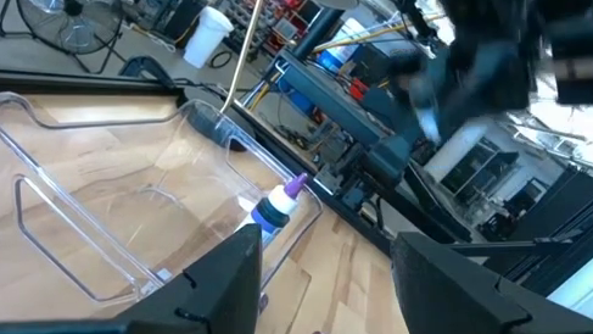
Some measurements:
> Next, the distance between the surface at (406,296) and the surface at (578,35). (in millimetres)
roughly 271 millimetres
> Next, the distance between the surface at (166,140) and the surface at (492,310). (in millimetres)
roughly 532 millimetres
> Next, the distance between the surface at (85,279) and the surface at (183,289). (in millimetres)
roughly 264 millimetres
> Please report the distance between the lens and the surface at (85,279). (in millimetres)
roughly 286 millimetres
